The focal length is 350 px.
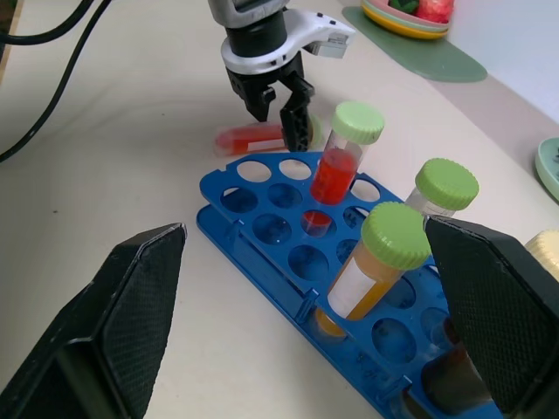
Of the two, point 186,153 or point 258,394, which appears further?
point 186,153

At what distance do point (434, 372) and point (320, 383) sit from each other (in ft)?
0.232

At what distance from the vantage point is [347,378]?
0.223 m

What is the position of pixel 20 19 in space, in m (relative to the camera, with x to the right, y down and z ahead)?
(-0.323, -0.241, 0.435)

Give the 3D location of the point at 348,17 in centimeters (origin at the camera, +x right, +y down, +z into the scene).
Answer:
(14.6, -38.6, 69.1)

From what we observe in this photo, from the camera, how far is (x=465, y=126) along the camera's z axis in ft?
1.616

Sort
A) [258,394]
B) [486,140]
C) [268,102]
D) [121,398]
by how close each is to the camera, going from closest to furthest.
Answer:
[121,398] < [258,394] < [268,102] < [486,140]

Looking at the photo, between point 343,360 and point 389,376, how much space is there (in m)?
0.031

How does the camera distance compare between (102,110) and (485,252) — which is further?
(102,110)

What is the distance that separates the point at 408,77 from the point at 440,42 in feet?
0.717

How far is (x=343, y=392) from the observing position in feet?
0.722

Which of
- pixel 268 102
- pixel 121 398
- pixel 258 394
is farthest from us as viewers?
pixel 268 102

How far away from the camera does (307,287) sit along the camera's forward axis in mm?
215

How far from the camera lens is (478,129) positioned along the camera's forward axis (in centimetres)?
49.4

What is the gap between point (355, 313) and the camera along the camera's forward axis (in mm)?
202

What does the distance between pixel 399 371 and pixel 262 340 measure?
0.088 metres

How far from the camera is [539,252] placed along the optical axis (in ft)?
0.585

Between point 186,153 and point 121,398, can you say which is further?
point 186,153

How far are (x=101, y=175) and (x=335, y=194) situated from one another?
20.0 cm

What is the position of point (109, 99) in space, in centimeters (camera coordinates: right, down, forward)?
(-17.6, -11.7, 36.5)

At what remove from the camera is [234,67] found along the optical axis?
0.937 feet

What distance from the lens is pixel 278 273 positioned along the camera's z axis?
0.756ft

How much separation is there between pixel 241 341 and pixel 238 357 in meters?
0.010
